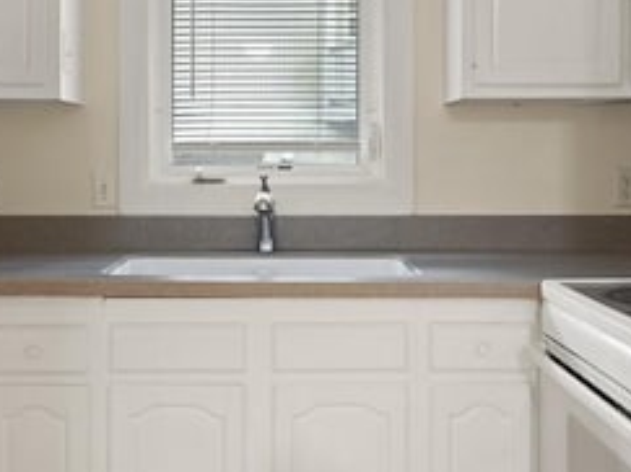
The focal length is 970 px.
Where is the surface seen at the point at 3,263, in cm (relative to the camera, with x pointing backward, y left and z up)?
(-249, 81, -7)

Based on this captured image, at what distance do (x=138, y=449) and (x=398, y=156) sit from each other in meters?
1.17

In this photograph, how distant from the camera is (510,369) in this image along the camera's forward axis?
2.22 meters

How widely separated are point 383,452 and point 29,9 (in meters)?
1.45

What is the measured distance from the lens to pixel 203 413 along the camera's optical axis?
2.19 meters

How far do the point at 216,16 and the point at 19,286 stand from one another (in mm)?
1103

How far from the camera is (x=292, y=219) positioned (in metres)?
2.83

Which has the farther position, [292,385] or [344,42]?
[344,42]

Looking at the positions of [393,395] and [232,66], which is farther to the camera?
[232,66]

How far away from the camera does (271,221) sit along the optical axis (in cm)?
275

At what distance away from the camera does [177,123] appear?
286cm

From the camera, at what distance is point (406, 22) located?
2827 millimetres

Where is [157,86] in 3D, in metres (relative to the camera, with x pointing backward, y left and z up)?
(-2.85, 0.47, 0.44)

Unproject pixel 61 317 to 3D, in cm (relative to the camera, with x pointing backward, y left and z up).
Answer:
(-217, 58, -18)

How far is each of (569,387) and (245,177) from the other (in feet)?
4.19

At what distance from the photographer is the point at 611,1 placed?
8.39 feet

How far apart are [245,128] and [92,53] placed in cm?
50

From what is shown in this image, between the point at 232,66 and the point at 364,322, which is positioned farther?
the point at 232,66

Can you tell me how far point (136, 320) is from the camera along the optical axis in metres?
2.17

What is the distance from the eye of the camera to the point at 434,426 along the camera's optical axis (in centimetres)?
222

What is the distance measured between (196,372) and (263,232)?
2.14 ft
